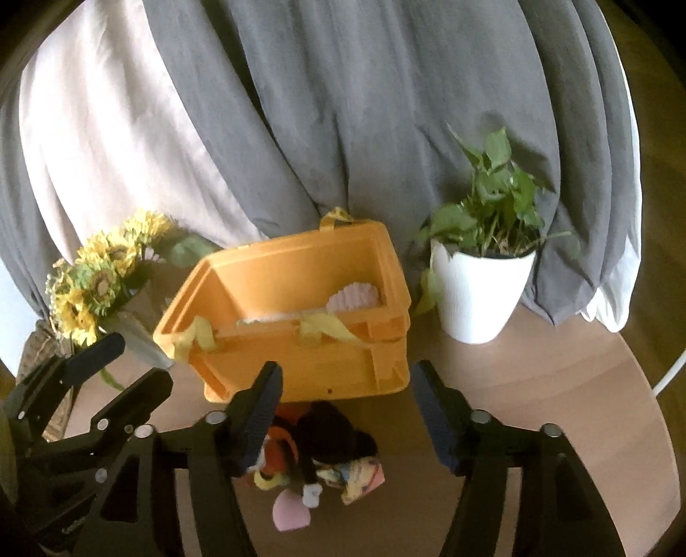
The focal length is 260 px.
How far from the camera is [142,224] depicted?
29.2 cm

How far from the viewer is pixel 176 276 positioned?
40.7cm

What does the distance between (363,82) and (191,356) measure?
361 mm

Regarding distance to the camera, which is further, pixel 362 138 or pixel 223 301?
pixel 223 301

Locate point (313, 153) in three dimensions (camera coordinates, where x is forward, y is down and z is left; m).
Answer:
(0.329, -0.197, 0.046)

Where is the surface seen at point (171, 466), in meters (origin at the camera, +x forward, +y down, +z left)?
(0.058, 0.056, 0.057)

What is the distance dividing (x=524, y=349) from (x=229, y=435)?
15.04 inches

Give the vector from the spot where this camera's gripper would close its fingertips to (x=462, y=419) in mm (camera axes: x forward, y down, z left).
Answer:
(-55, 5, -37)

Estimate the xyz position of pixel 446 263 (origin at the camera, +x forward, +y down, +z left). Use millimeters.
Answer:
(275, -33, -109)

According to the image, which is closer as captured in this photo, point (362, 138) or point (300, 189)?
point (362, 138)

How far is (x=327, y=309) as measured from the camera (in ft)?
1.300

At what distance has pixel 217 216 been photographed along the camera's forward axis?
1.295ft

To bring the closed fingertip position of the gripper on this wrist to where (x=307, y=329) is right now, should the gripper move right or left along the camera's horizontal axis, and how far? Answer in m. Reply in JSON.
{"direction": "left", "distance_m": 0.034}

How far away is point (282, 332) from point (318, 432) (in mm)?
99

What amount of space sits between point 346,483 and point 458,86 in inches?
18.06

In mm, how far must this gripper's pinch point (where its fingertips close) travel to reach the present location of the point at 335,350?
131

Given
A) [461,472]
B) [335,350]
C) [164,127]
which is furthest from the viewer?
[164,127]

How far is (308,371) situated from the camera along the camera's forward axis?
28.6 cm

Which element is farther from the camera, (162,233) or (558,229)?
(162,233)

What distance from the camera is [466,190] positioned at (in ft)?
1.193

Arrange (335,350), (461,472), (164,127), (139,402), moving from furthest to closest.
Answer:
(164,127)
(335,350)
(139,402)
(461,472)

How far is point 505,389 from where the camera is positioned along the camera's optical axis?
276 mm

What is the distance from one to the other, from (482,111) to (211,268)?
0.446 m

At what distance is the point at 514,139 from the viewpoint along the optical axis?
24.0cm

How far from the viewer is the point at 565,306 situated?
0.306 m

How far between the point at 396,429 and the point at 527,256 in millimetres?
242

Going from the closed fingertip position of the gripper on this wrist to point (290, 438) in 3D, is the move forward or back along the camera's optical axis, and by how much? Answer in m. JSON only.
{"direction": "forward", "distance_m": 0.067}
